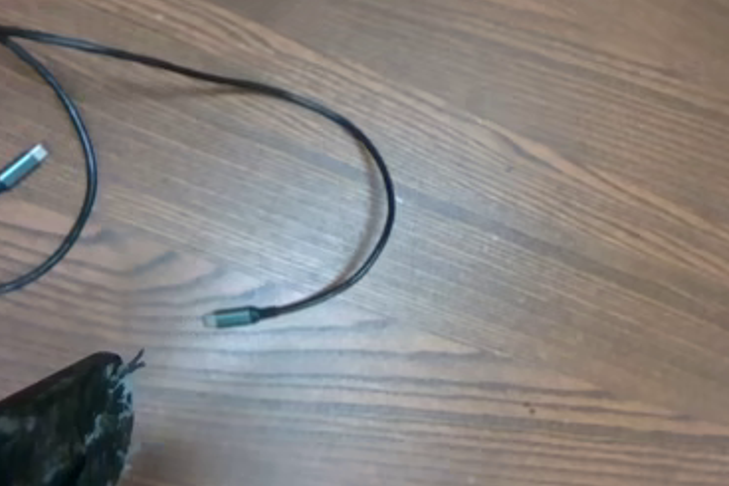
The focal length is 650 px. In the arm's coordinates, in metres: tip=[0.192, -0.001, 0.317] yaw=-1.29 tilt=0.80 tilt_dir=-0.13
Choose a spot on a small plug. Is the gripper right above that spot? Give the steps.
Small plug: at (24, 165)
Going straight down, the gripper lands at: (237, 350)
Offset right in the image ≈ -0.127 m
Offset up in the image ≈ 0.099 m
Image right, in the arm's axes = (cos(yaw), sin(yaw)) = (cos(-1.29), sin(-1.29)) = (0.277, -0.961)
Image up, in the arm's axes = (-sin(yaw), cos(yaw)) = (0.961, 0.277)
Move = offset right · image right + offset up · image up = -0.127 · (0.277, -0.961) + 0.099 · (0.961, 0.277) = (0.060, 0.149) m
Goal = tip + move = (0.192, -0.001) + (0.060, 0.149) = (0.252, 0.148) m
Length of the move = √(0.060² + 0.149²) = 0.161 m
Lined up (within 0.02 m)? 0.161 ≥ 0.02, so no
